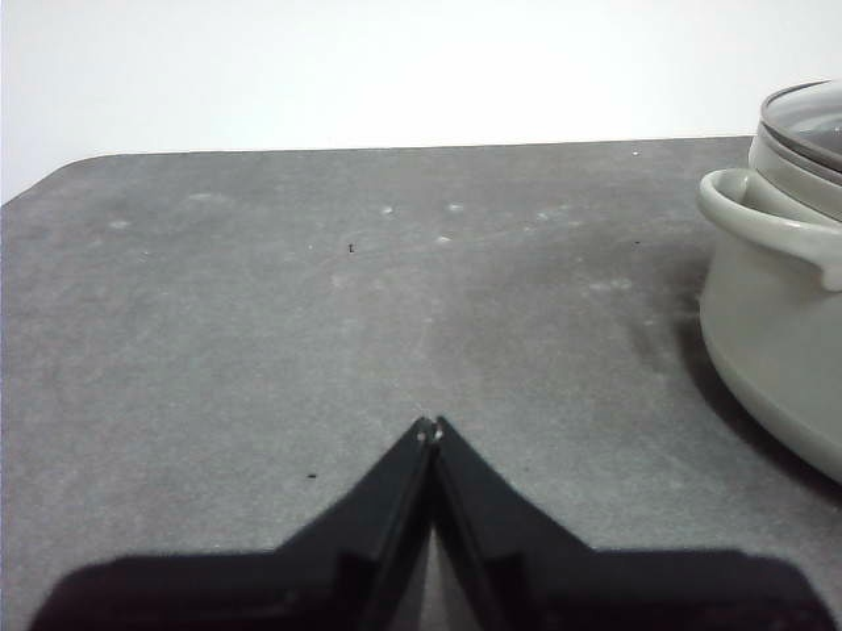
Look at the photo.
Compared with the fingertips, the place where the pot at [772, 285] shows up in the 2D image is higher.
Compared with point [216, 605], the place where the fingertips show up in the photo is higher.
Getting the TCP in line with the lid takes 0.196 m to the right and 0.061 m up.
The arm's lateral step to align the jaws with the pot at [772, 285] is 0.144 m to the right.
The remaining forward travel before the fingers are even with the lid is 0.219 m.
